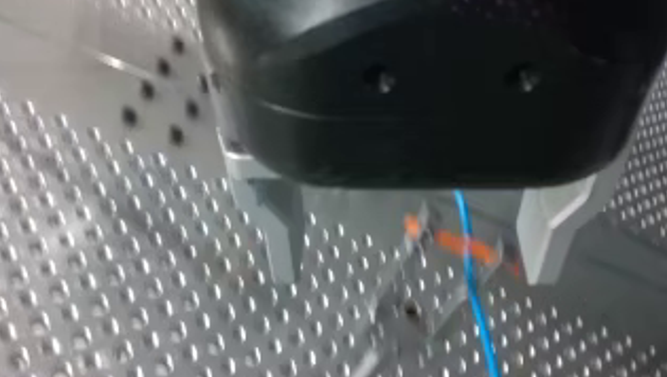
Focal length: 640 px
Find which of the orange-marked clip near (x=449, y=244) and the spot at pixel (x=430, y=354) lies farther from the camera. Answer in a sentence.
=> The orange-marked clip near (x=449, y=244) sits farther back.
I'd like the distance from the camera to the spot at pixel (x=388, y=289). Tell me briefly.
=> Roughly 400 millimeters from the viewpoint.
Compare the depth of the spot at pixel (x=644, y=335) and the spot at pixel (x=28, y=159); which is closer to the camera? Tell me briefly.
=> Looks like the spot at pixel (x=28, y=159).
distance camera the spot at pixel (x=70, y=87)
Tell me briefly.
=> Roughly 425 millimeters from the viewpoint.
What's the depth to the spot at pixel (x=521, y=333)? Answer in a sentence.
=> It's about 413 millimeters away.
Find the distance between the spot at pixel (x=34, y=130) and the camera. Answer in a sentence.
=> Its depth is about 391 millimeters.
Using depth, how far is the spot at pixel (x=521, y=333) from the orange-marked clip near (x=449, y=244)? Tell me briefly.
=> Roughly 78 millimeters.
